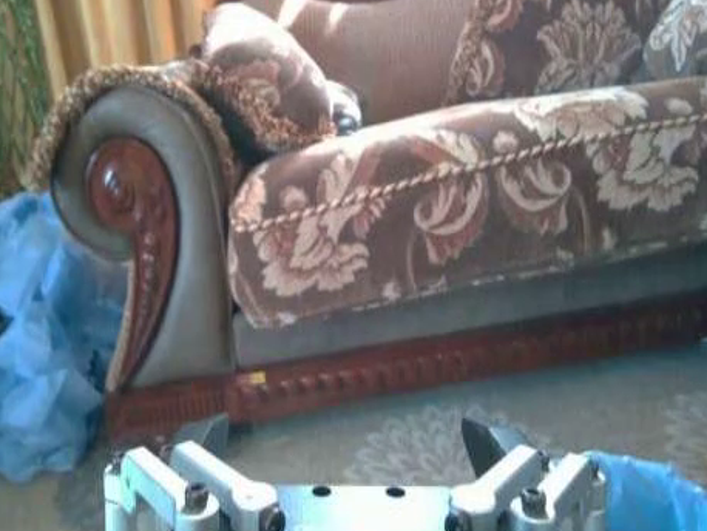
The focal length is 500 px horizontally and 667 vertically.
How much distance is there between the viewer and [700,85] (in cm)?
98.4

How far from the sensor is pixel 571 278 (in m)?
1.037

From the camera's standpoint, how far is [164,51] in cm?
226.3

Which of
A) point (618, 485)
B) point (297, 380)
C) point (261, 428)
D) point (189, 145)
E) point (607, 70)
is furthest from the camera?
point (607, 70)

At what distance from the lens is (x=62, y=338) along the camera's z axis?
1.144 m

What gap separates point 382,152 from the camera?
0.912 meters

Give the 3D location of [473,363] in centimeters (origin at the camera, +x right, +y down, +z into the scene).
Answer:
(24.3, 15.0, 104.8)

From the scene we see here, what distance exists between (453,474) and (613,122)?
1.847ft

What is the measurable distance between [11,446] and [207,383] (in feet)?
1.496

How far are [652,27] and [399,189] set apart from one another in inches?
42.25

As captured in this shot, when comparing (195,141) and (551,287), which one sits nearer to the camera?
(195,141)

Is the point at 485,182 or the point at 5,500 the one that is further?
the point at 5,500

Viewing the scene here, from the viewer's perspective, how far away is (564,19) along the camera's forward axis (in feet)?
4.809

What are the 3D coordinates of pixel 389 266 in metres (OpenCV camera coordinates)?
(0.063, 0.000, 0.897)

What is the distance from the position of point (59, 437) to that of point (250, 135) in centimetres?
64.1

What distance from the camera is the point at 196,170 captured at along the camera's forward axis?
89.9 centimetres

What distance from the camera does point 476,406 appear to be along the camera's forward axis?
1124mm

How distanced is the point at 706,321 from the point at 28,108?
221.6 centimetres

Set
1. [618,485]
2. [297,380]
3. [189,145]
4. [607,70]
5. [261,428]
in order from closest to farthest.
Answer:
[618,485] < [189,145] < [297,380] < [261,428] < [607,70]

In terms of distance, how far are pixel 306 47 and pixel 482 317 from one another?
3.160 feet

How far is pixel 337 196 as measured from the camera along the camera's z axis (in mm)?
882

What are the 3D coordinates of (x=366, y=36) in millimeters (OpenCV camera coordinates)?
(42, -576, 1685)

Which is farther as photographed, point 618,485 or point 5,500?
point 5,500
